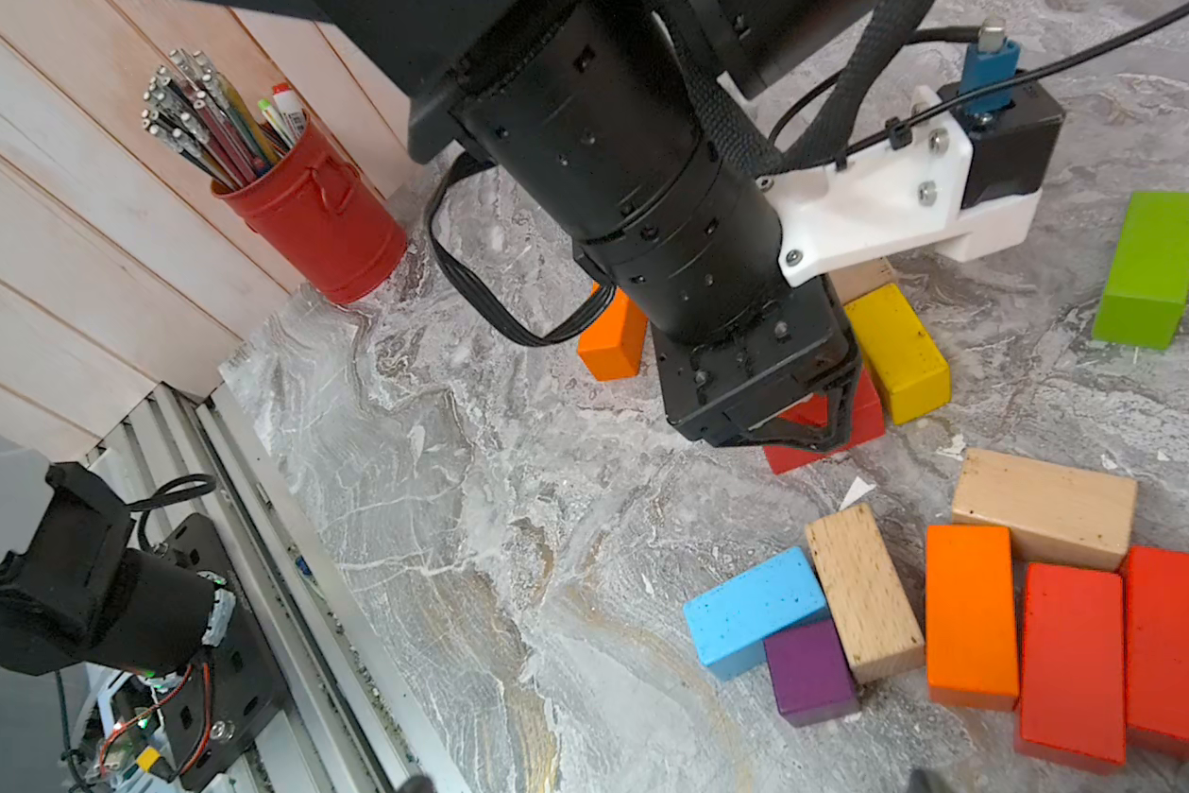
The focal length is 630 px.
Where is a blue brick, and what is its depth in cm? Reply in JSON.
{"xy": [770, 596], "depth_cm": 26.8}
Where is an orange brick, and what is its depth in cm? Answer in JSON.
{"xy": [971, 636], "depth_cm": 23.2}
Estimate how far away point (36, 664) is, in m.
0.327
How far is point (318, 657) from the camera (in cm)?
38.3
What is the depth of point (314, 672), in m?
0.378
